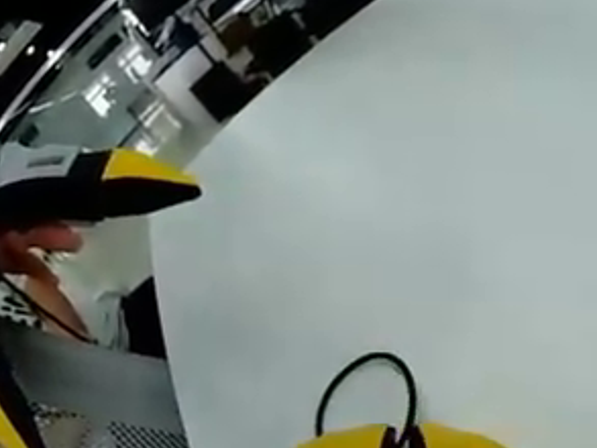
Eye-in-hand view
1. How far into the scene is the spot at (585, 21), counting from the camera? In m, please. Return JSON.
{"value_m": 0.198}
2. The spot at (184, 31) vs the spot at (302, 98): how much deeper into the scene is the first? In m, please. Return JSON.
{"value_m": 3.084}
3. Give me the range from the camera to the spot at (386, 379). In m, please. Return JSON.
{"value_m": 0.140}
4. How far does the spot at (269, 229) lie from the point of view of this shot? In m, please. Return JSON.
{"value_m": 0.263}
